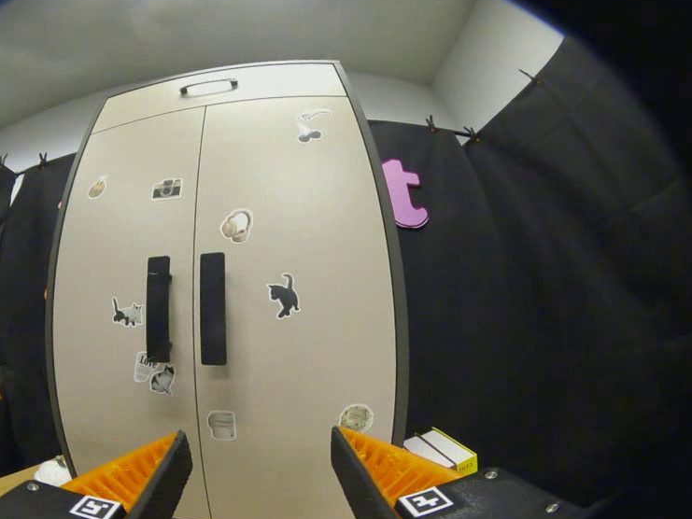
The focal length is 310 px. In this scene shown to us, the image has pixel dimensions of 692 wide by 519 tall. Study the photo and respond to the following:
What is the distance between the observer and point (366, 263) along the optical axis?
38.2 centimetres

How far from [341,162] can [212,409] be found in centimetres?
42.3

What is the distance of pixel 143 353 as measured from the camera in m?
0.30

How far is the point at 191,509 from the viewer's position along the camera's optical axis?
243mm

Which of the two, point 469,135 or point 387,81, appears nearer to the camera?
point 469,135

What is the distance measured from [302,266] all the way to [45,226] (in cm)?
95.7

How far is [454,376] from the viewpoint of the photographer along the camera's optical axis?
2.564 ft

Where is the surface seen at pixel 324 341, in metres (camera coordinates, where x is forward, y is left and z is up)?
(0.348, 0.023, -0.111)

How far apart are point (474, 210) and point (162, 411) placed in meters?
1.05

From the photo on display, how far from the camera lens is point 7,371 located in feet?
1.27

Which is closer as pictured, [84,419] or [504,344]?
[84,419]

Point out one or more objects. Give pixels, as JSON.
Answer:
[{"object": "small box", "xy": [444, 450]}]

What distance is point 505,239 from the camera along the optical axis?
0.90 meters

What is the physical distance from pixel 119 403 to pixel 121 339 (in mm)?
110

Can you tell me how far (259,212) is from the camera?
382 millimetres

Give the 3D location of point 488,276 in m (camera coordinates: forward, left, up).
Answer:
(0.882, -0.467, -0.046)

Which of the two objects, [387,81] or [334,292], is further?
[387,81]

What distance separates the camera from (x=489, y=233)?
3.058ft
